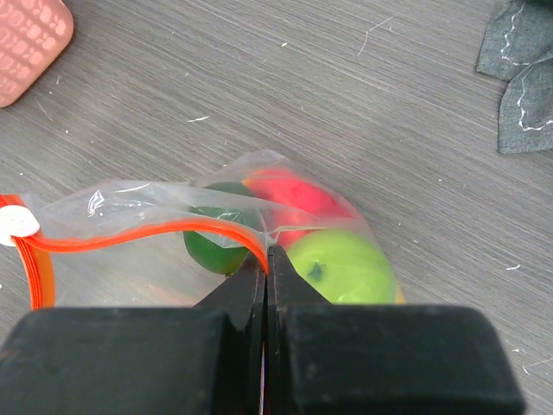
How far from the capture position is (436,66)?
13.34 inches

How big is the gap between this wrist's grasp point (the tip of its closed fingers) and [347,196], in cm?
20.3

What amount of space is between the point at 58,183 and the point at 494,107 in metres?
0.467

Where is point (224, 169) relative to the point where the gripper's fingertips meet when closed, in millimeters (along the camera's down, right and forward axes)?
(-61, -48, 206)

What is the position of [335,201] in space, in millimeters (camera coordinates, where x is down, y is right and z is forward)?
(-9, 61, 328)

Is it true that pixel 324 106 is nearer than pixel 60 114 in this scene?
Yes

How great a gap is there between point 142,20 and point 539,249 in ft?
1.578

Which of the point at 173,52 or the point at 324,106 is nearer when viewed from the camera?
the point at 324,106

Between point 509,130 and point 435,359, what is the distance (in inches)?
14.46

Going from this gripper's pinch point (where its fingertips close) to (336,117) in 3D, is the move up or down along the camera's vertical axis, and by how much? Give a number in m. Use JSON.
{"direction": "up", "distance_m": 0.114}

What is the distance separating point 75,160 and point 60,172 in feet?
0.075

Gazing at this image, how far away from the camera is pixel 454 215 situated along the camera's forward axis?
319 millimetres

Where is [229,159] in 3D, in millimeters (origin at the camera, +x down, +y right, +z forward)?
(-55, -45, 357)

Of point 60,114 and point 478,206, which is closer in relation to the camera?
point 478,206

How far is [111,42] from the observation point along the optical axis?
397 millimetres

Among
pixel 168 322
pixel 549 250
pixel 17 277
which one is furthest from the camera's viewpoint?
pixel 17 277

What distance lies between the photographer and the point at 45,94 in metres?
0.400

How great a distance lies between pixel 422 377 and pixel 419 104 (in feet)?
1.169

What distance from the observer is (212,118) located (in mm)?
366

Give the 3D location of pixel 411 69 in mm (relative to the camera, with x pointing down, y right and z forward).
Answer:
(-144, 142, 342)

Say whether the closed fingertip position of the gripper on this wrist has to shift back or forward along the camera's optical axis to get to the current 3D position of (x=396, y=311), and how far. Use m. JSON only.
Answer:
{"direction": "back", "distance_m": 0.116}

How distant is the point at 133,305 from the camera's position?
0.351 m

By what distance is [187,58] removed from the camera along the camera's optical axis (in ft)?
1.245

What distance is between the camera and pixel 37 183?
38.6cm

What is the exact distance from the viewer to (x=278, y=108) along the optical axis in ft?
1.170

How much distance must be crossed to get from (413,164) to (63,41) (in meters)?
0.413

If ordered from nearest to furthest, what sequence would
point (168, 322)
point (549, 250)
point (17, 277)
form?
1. point (168, 322)
2. point (549, 250)
3. point (17, 277)
